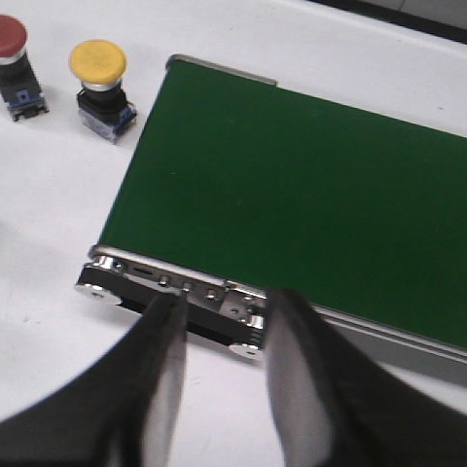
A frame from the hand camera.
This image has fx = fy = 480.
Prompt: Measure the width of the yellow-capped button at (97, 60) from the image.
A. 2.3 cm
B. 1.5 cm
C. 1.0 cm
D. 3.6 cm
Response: D

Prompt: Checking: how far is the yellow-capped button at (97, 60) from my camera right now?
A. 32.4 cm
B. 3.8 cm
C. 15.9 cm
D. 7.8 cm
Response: A

